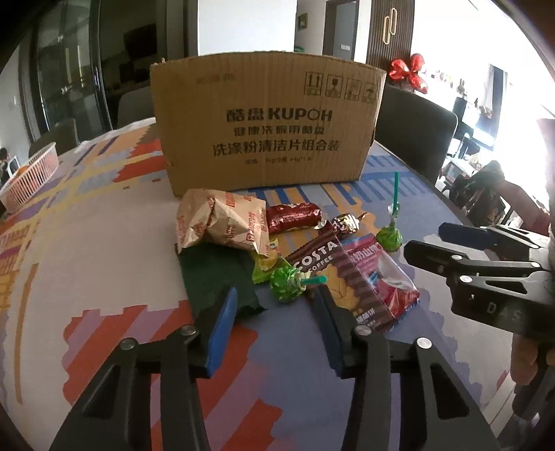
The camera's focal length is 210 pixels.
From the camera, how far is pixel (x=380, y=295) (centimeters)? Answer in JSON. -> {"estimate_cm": 13.7}
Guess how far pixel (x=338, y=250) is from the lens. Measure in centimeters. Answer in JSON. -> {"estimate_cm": 15.6}
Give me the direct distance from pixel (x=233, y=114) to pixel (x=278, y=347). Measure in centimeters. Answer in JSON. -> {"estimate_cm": 19.0}
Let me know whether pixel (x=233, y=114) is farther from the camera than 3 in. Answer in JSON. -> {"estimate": true}
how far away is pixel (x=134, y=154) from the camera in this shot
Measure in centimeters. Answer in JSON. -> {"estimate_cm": 32.5}
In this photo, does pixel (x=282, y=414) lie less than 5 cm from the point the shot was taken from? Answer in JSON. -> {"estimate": false}
